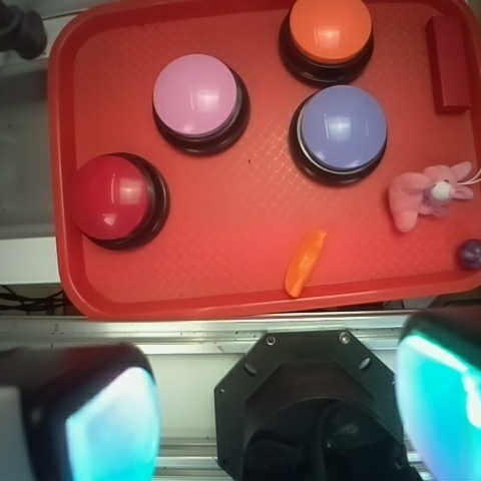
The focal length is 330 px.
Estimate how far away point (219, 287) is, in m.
0.29
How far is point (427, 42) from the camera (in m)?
0.31
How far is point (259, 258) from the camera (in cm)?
29.7
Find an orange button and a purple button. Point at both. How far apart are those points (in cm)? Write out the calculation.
Orange button: pixel (327, 33), depth ~ 26.8 cm
Purple button: pixel (341, 129), depth ~ 26.5 cm
Difference across the image ~ 8.4 cm
Depth difference = 26.8 - 26.5 = 0.3 cm
Straight-line distance = sqrt(difference across the image**2 + depth difference**2) = sqrt(8.4**2 + 0.3**2) = 8.4 cm
